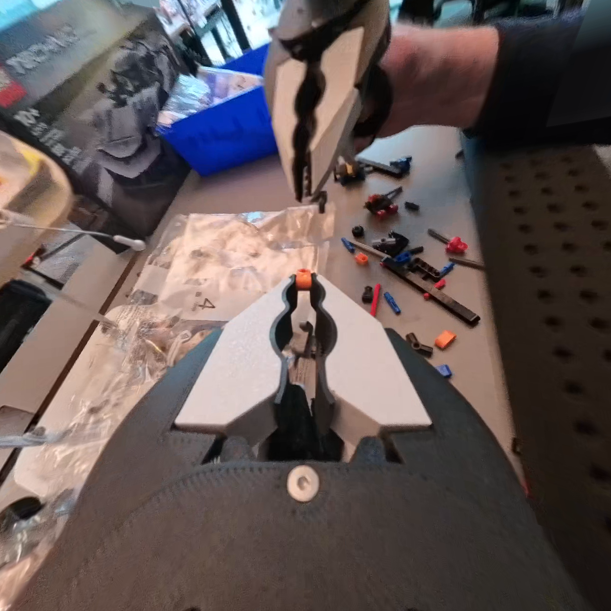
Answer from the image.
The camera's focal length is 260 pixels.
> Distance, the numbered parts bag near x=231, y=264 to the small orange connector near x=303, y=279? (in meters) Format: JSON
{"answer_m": 0.212}
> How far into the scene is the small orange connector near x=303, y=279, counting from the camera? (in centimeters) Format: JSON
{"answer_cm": 13.1}
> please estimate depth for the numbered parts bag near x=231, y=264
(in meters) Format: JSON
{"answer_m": 0.318}
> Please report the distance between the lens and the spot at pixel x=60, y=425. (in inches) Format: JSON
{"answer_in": 11.6}
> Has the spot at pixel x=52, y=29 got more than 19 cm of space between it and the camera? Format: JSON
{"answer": true}
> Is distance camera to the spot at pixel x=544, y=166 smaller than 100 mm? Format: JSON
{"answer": false}
